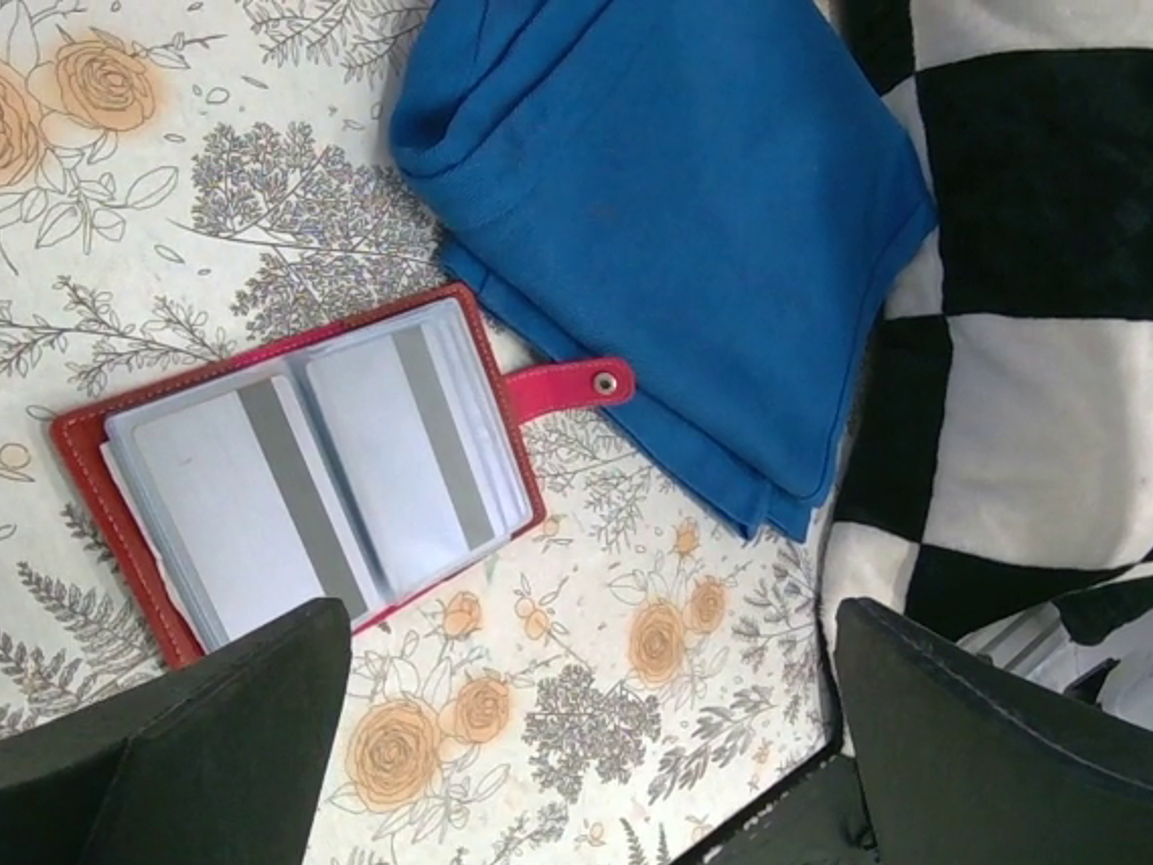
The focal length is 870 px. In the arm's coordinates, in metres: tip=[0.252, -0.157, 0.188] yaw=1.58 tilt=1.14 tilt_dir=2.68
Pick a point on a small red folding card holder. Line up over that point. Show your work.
Small red folding card holder: pixel (300, 477)
Spot straight below the gripper: (224, 583)
Gap right in the picture ≈ 0.024 m
Gap up in the picture ≈ 0.034 m
Picture right, in the arm's axes = (cos(yaw), sin(yaw)) = (cos(1.58), sin(1.58)) = (-0.009, 1.000)
Picture up, in the arm's axes = (-sin(yaw), cos(yaw)) = (-1.000, -0.009)
Move = gap right × picture right + gap up × picture up = 0.024 × (-0.009, 1.000) + 0.034 × (-1.000, -0.009) = (-0.034, 0.024) m
New position = tip + move = (0.252, -0.157) + (-0.034, 0.024) = (0.218, -0.133) m
Distance to move = √((-0.034)² + 0.024²) = 0.042 m
Already lined up (within 0.02 m)? 0.042 ≥ 0.02, so no
